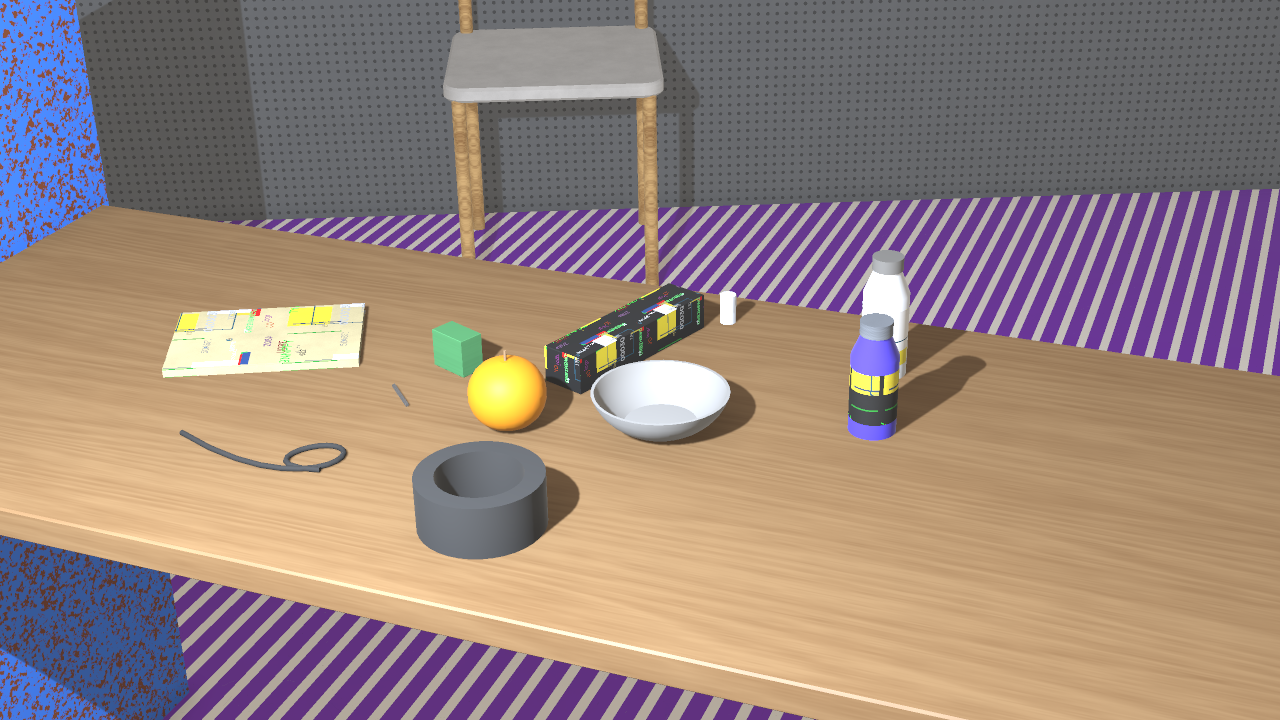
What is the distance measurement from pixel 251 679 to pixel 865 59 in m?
2.128

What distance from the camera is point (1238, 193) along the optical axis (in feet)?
13.529

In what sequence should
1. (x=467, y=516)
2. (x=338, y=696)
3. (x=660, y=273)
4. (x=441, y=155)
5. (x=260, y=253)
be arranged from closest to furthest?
(x=467, y=516) < (x=260, y=253) < (x=338, y=696) < (x=660, y=273) < (x=441, y=155)

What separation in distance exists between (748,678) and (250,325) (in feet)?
2.492

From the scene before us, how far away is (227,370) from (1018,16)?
2653 mm

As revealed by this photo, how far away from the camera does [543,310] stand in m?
1.852

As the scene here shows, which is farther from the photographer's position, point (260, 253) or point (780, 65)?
point (780, 65)

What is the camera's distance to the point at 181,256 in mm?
1998

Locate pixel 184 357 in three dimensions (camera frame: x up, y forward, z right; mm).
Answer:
(2, 1747, -454)

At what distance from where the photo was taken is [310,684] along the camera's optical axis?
8.216 feet

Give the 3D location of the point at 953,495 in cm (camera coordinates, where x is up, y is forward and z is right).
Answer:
(-11.6, 150.5, 26.9)

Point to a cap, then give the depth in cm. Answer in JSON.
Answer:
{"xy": [728, 308], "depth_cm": 180.4}

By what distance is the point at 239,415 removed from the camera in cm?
165.6

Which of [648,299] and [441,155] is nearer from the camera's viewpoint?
[648,299]

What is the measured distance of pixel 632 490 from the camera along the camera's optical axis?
4.991 ft

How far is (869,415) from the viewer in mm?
1581

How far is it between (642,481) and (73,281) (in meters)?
0.774

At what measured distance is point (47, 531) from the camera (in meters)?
1.502

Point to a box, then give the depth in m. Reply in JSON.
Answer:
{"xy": [624, 337], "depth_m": 1.707}
